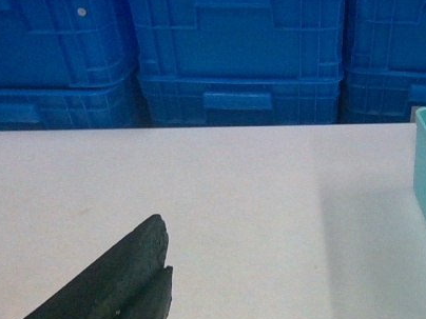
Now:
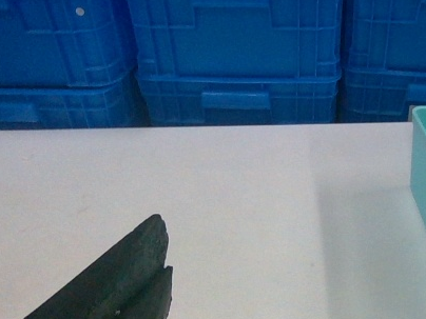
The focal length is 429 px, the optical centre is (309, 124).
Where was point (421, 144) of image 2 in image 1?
[424, 145]
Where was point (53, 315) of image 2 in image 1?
on the gripper
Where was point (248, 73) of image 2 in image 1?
[250, 73]
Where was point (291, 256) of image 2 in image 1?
[294, 258]
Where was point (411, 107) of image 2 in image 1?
[414, 108]
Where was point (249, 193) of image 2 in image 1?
[251, 194]
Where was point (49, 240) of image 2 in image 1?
[50, 241]
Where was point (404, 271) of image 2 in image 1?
[407, 273]
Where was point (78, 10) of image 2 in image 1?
[80, 10]
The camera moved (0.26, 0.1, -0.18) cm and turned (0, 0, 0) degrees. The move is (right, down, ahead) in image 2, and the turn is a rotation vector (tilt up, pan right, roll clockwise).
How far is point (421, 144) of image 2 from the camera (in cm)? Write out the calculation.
In image 1: (424, 145)
Lens distortion: small
Corrected for the turn = (424, 145) rotated by (0, 0, 0) degrees = (424, 145)
Parallax in x = 424 - 421 = 3 px, too small to triangulate
Estimated depth ≈ 42.7 cm
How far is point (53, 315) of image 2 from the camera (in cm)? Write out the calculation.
In image 1: it moves with the camera, so can't triangulate
Estimated depth ≈ 7.0 cm
